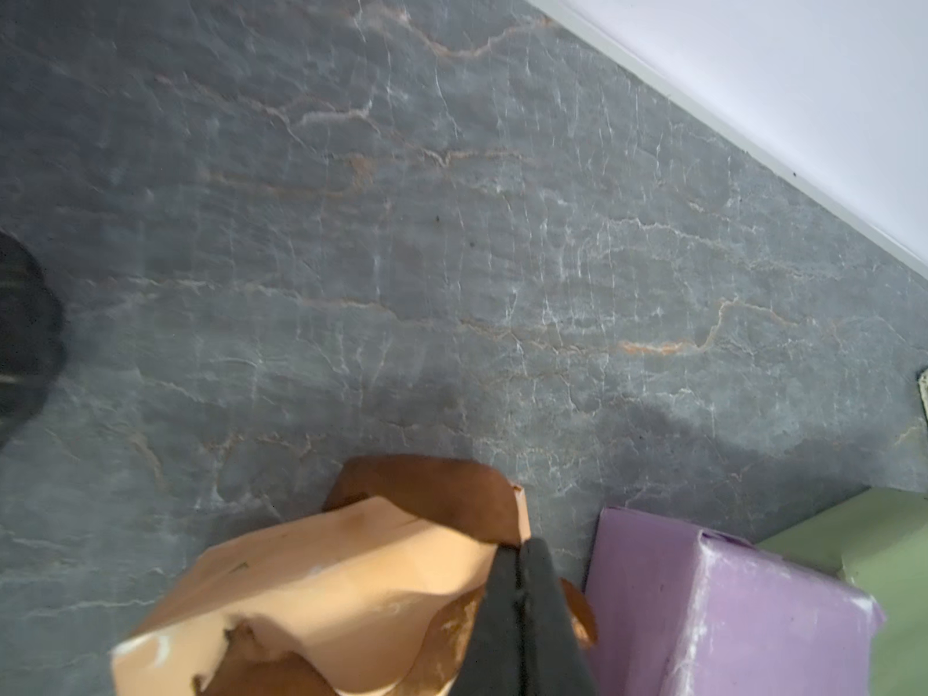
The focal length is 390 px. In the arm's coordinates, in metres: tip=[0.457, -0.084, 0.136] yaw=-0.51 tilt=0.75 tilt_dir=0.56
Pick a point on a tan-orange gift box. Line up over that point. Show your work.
Tan-orange gift box: pixel (342, 581)
Spot straight below the gripper: (417, 486)
Error right in the picture ≈ -0.036 m
Error up in the picture ≈ -0.011 m
Picture right, in the arm's axes = (cos(yaw), sin(yaw)) = (cos(-0.51), sin(-0.51)) = (0.873, -0.488)
Picture up, in the arm's axes = (-sin(yaw), cos(yaw)) = (0.488, 0.873)
Move = error right × picture right + error up × picture up = -0.036 × (0.873, -0.488) + (-0.011) × (0.488, 0.873) = (-0.037, 0.008) m
Goal = tip + move = (0.457, -0.084) + (-0.037, 0.008) = (0.420, -0.076) m
Length of the move = √((-0.037)² + 0.008²) = 0.038 m
Already lined up (within 0.02 m)? 0.038 ≥ 0.02, so no
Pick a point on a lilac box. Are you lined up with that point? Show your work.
Lilac box: pixel (717, 619)
Spot straight below the gripper: (417, 486)
Error right in the picture ≈ 0.114 m
Error up in the picture ≈ -0.048 m
Picture right, in the arm's axes = (cos(yaw), sin(yaw)) = (cos(-0.51), sin(-0.51)) = (0.873, -0.488)
Picture up, in the arm's axes = (-sin(yaw), cos(yaw)) = (0.488, 0.873)
Move = error right × picture right + error up × picture up = 0.114 × (0.873, -0.488) + (-0.048) × (0.488, 0.873) = (0.076, -0.098) m
Goal = tip + move = (0.457, -0.084) + (0.076, -0.098) = (0.533, -0.182) m
Length of the move = √(0.076² + (-0.098)²) = 0.124 m
Lined up (within 0.02 m)? 0.124 ≥ 0.02, so no
